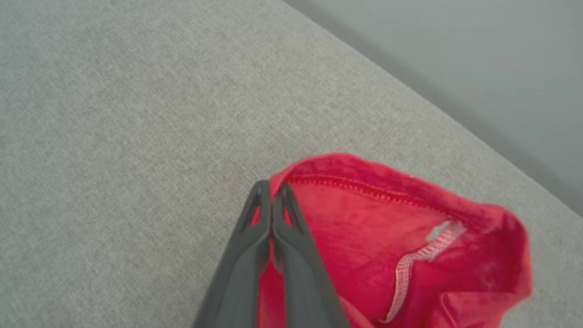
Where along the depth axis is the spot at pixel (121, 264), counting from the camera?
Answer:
163 mm
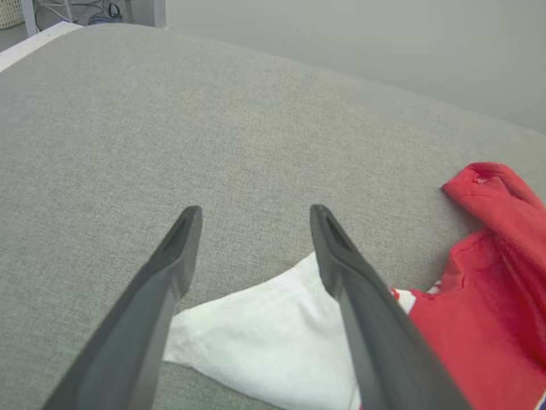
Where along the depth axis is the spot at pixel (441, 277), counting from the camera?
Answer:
226 mm
